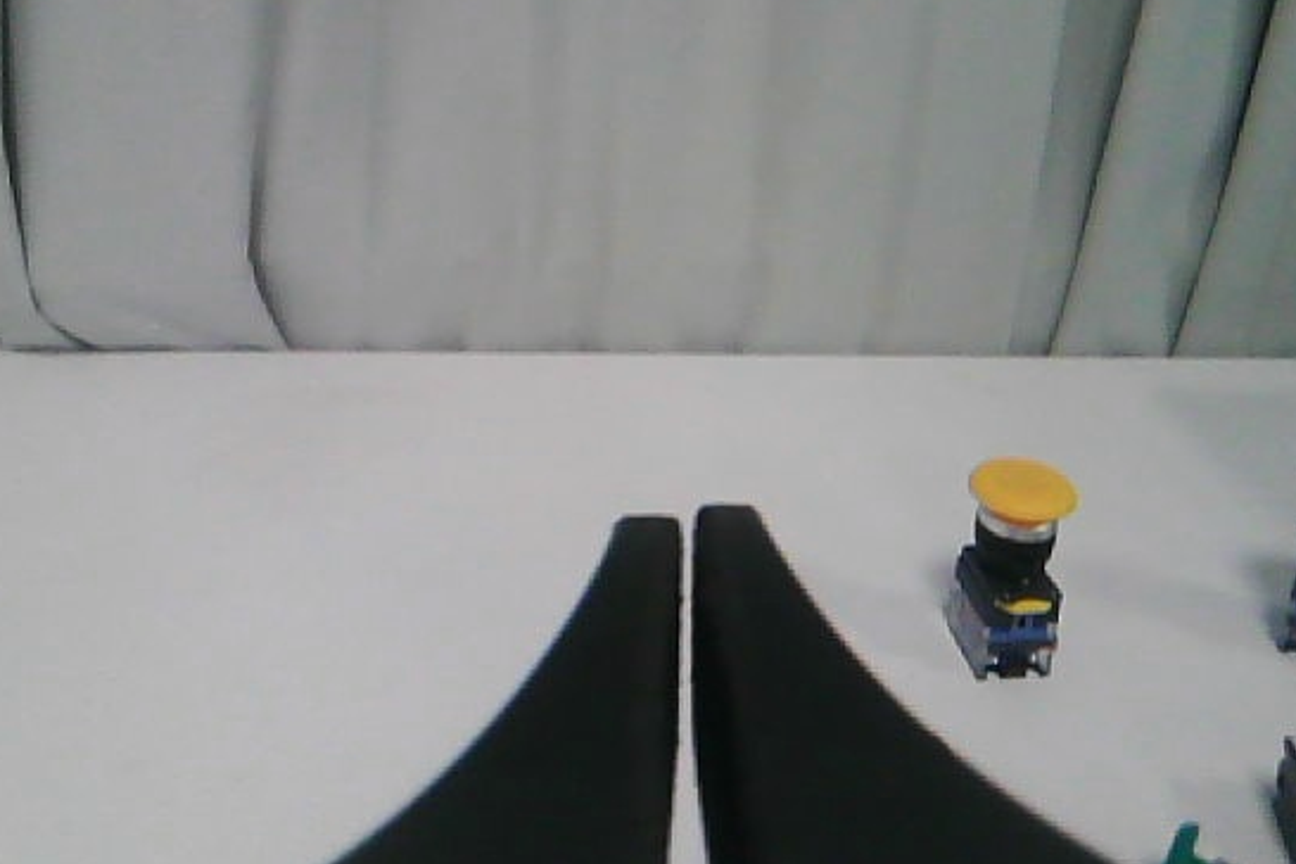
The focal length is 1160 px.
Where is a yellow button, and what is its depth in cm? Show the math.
Location: (1024, 490)
Edges: (972, 491), (1074, 491)
Apparent size = 1074 - 972 = 102 px
Actual size ≈ 3.8 cm
Distance from the camera = focal length × actual size / apparent size = 1160 × 3.8 / 102 = 43.2 cm
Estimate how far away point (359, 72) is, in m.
0.603
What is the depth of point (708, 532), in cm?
11.0
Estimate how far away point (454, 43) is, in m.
0.601
